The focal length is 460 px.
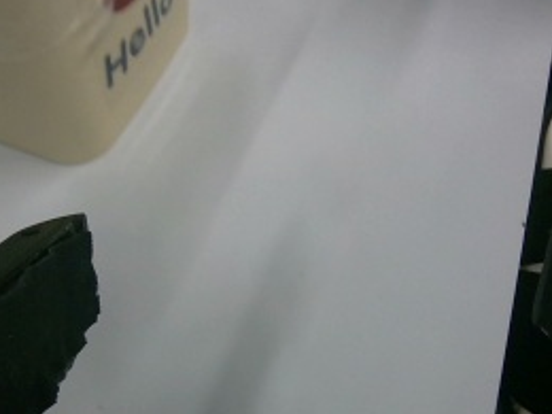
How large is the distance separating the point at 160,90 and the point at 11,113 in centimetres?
9.0

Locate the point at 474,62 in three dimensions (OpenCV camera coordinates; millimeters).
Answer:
(139, -101, 324)

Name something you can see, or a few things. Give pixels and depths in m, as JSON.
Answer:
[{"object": "bin", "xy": [35, 69], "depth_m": 0.186}]

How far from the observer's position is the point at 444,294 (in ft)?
0.817

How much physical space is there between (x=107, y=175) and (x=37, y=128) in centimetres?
4.4

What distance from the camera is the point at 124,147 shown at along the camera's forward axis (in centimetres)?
26.6

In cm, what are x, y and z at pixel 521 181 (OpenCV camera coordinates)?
(15.2, -1.6, 28.6)

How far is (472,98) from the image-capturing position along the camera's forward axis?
31.0 centimetres

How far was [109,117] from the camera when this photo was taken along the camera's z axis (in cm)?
24.7

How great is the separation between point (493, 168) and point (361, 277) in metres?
0.115

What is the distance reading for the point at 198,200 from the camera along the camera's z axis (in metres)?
0.257

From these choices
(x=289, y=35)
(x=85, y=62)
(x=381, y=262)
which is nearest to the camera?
(x=85, y=62)

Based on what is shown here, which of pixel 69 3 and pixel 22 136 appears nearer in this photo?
pixel 69 3

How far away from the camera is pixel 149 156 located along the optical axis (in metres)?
0.266

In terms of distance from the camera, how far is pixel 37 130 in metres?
0.229

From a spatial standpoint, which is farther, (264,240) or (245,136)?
(245,136)

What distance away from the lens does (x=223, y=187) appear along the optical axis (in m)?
0.262

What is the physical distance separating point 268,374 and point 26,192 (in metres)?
0.161
